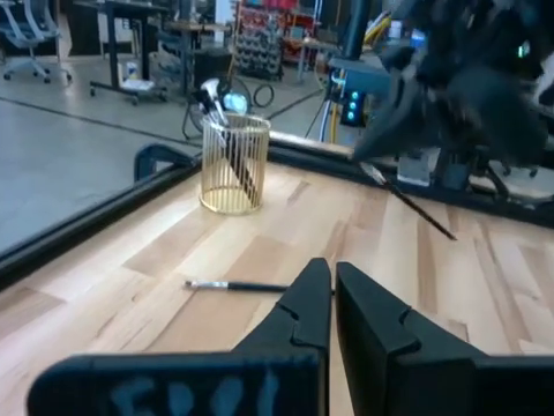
Pixel (516, 24) lies at roughly 9 inches from the camera.
From pixel (42, 247) to pixel (89, 43) it is 176 inches.
The photo places pixel (353, 190) at a depth of 22 inches.
